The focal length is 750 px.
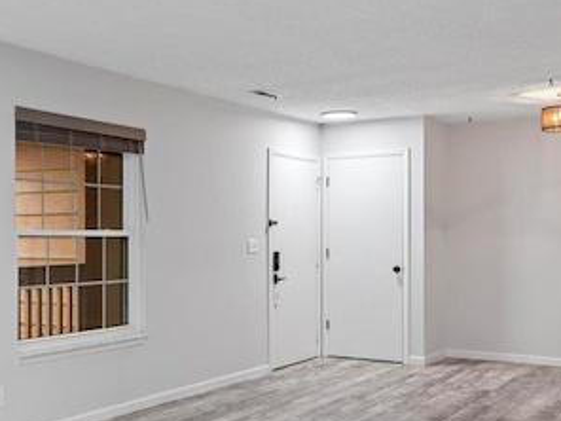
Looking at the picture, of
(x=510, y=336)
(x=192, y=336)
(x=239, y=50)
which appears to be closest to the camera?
(x=239, y=50)

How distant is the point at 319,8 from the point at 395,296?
4.30 metres

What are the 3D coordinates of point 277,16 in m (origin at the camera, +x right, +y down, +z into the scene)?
(-0.02, -1.05, 4.13)

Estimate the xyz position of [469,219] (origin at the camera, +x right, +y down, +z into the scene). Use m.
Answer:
(2.01, 0.10, 8.09)

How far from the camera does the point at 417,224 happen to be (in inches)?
300

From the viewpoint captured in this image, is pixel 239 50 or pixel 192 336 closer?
pixel 239 50

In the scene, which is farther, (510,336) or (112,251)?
(510,336)

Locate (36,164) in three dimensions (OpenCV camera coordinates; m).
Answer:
(-1.66, -0.31, 5.08)

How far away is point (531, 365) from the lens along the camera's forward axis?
7.64 meters

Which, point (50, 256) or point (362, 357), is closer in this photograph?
point (50, 256)

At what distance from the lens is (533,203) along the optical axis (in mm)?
7752

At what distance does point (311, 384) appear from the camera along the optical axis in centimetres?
665

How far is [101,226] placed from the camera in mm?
5526

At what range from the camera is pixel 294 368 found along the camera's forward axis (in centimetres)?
736

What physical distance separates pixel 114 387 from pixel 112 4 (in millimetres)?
2784

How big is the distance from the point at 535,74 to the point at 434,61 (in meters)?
0.94

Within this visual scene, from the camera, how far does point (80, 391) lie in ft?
16.7

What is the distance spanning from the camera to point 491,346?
7947 mm

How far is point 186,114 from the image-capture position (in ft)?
20.3

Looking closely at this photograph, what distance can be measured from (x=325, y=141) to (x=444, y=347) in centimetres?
257

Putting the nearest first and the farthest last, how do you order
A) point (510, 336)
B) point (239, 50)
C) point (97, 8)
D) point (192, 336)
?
point (97, 8) < point (239, 50) < point (192, 336) < point (510, 336)

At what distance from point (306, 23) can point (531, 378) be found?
14.1 ft

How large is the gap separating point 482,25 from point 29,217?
3.10 m
